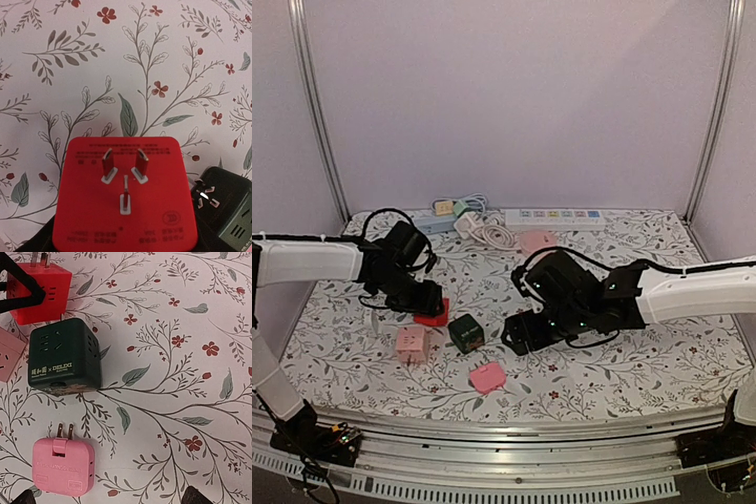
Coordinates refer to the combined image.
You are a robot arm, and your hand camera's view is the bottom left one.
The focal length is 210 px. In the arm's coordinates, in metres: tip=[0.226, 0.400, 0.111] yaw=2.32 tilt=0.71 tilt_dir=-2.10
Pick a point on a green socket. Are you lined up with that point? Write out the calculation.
Green socket: at (63, 355)
Where the gripper would land if lowered straight down: (133, 472)
Offset right in the image ≈ -0.045 m
Offset up in the image ≈ 0.100 m
Image right, in the arm's axes = (cos(yaw), sin(yaw)) = (cos(2.32), sin(2.32)) = (-0.681, 0.732)
Image up, in the arm's axes = (-sin(yaw), cos(yaw)) = (-0.732, -0.681)
Move = offset right · image right + offset up · image up = -0.045 · (-0.681, 0.732) + 0.100 · (-0.732, -0.681) = (-0.043, -0.101) m
Target = tip + move = (0.226, 0.400) + (-0.043, -0.101) = (0.183, 0.299) m
Distance to move = √((-0.043)² + (-0.101)²) = 0.110 m
Lined up (within 0.02 m)? 0.110 ≥ 0.02, so no
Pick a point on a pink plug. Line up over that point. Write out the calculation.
Pink plug: at (62, 465)
Where the gripper would land if lowered straight down: (133, 472)
Offset right in the image ≈ -0.067 m
Offset up in the image ≈ 0.009 m
Image right, in the arm's axes = (cos(yaw), sin(yaw)) = (cos(2.32), sin(2.32)) = (-0.681, 0.732)
Image up, in the arm's axes = (-sin(yaw), cos(yaw)) = (-0.732, -0.681)
Move = offset right · image right + offset up · image up = -0.067 · (-0.681, 0.732) + 0.009 · (-0.732, -0.681) = (0.039, -0.055) m
Target = tip + move = (0.226, 0.400) + (0.039, -0.055) = (0.265, 0.345) m
Distance to move = √(0.039² + (-0.055)²) = 0.067 m
Lined up to begin with (within 0.02 m)? 0.067 ≥ 0.02, so no
